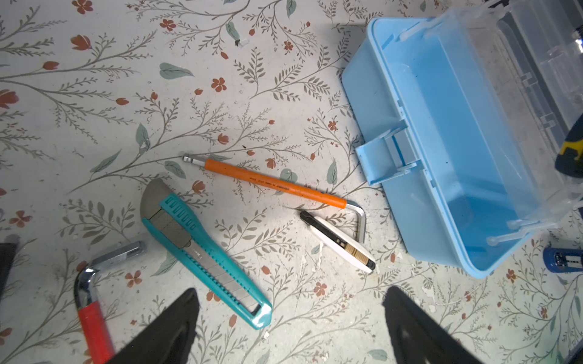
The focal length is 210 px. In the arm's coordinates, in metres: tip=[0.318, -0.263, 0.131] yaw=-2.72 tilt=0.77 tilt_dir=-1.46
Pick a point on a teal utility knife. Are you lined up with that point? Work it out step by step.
Teal utility knife: at (204, 252)
Going straight down, the gripper lands at: (255, 268)
Gap right in the picture ≈ -0.048 m
Gap up in the picture ≈ 0.014 m
Picture right, in the arm's axes = (cos(yaw), sin(yaw)) = (cos(-2.72), sin(-2.72)) = (-0.912, -0.409)
Picture up, in the arm's axes = (-sin(yaw), cos(yaw)) = (0.409, -0.912)
Move = gap right × picture right + gap up × picture up = -0.048 × (-0.912, -0.409) + 0.014 × (0.409, -0.912) = (0.050, 0.007) m
New position = tip + move = (0.318, -0.263) + (0.050, 0.007) = (0.368, -0.256) m
Length of the move = √(0.050² + 0.007²) = 0.050 m
Lined up (within 0.02 m)? 0.050 ≥ 0.02, so no
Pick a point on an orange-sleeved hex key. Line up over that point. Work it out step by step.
Orange-sleeved hex key: at (270, 184)
Going straight down, the gripper lands at: (255, 268)
Gap right in the picture ≈ 0.011 m
Gap up in the picture ≈ 0.077 m
Picture right, in the arm's axes = (cos(yaw), sin(yaw)) = (cos(-2.72), sin(-2.72)) = (-0.912, -0.409)
Picture up, in the arm's axes = (-sin(yaw), cos(yaw)) = (0.409, -0.912)
Move = gap right × picture right + gap up × picture up = 0.011 × (-0.912, -0.409) + 0.077 × (0.409, -0.912) = (0.021, -0.075) m
New position = tip + move = (0.318, -0.263) + (0.021, -0.075) = (0.339, -0.338) m
Length of the move = √(0.021² + (-0.075)²) = 0.078 m
Lined up already (within 0.02 m)? 0.078 ≥ 0.02, so no
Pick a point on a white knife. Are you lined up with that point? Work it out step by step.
White knife: at (337, 241)
Going straight down, the gripper lands at: (255, 268)
Gap right in the picture ≈ 0.088 m
Gap up in the picture ≈ 0.023 m
Picture right, in the arm's axes = (cos(yaw), sin(yaw)) = (cos(-2.72), sin(-2.72)) = (-0.912, -0.409)
Picture up, in the arm's axes = (-sin(yaw), cos(yaw)) = (0.409, -0.912)
Move = gap right × picture right + gap up × picture up = 0.088 × (-0.912, -0.409) + 0.023 × (0.409, -0.912) = (-0.071, -0.057) m
New position = tip + move = (0.318, -0.263) + (-0.071, -0.057) = (0.247, -0.320) m
Length of the move = √((-0.071)² + (-0.057)²) = 0.091 m
Lined up (within 0.02 m)? 0.091 ≥ 0.02, so no
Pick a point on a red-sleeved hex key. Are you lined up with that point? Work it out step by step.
Red-sleeved hex key: at (91, 315)
Going straight down, the gripper lands at: (255, 268)
Gap right in the picture ≈ -0.124 m
Gap up in the picture ≈ -0.027 m
Picture right, in the arm's axes = (cos(yaw), sin(yaw)) = (cos(-2.72), sin(-2.72)) = (-0.912, -0.409)
Picture up, in the arm's axes = (-sin(yaw), cos(yaw)) = (0.409, -0.912)
Move = gap right × picture right + gap up × picture up = -0.124 × (-0.912, -0.409) + (-0.027) × (0.409, -0.912) = (0.102, 0.075) m
New position = tip + move = (0.318, -0.263) + (0.102, 0.075) = (0.420, -0.188) m
Length of the move = √(0.102² + 0.075²) = 0.127 m
Lined up (within 0.02 m)? 0.127 ≥ 0.02, so no
